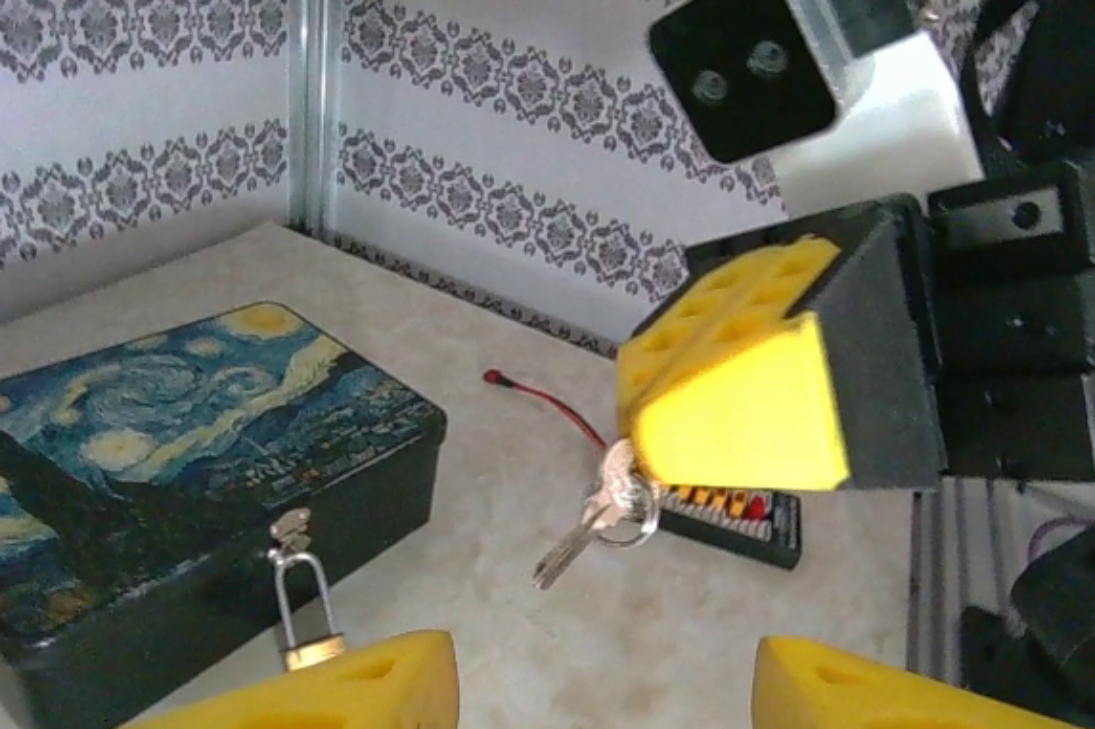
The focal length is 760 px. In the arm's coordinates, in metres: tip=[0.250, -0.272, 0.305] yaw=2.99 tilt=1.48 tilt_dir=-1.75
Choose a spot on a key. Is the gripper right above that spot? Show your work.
Key: pixel (602, 511)
Where the gripper would land: below the picture
Gap right in the picture ≈ 0.002 m
Gap up in the picture ≈ 0.045 m
Picture right, in the arm's axes = (cos(yaw), sin(yaw)) = (cos(2.99), sin(2.99)) = (-0.989, 0.151)
Picture up, in the arm's axes = (-sin(yaw), cos(yaw)) = (-0.151, -0.989)
Move = gap right × picture right + gap up × picture up = 0.002 × (-0.989, 0.151) + 0.045 × (-0.151, -0.989) = (-0.009, -0.044) m
Target = tip + move = (0.250, -0.272) + (-0.009, -0.044) = (0.241, -0.316) m
Distance to move = √((-0.009)² + (-0.044)²) = 0.045 m
Lined up (within 0.02 m)? 0.045 ≥ 0.02, so no
